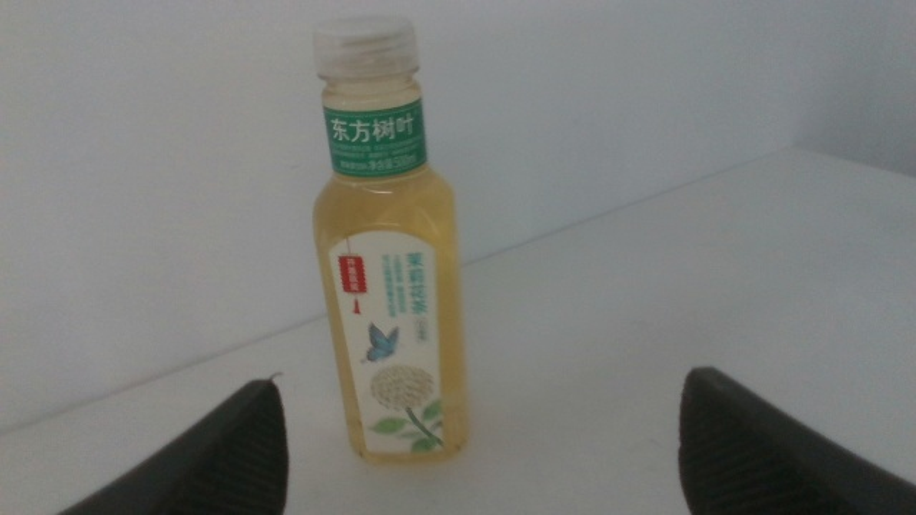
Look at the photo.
<question>How far is it from the fingertips to the tea bottle?
(1) 23cm (2) 15cm</question>
<answer>(2) 15cm</answer>
